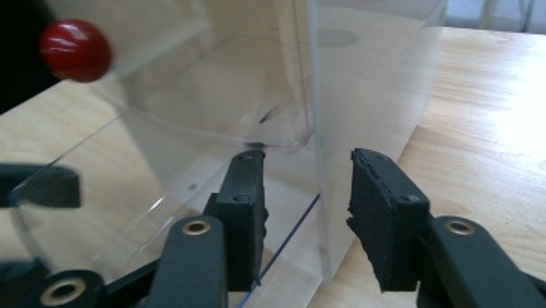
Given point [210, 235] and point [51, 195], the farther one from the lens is point [51, 195].
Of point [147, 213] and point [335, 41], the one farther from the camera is point [147, 213].
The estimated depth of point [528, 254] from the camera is 16 cm.
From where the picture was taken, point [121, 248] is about 21 cm away.
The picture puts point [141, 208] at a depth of 24 cm.
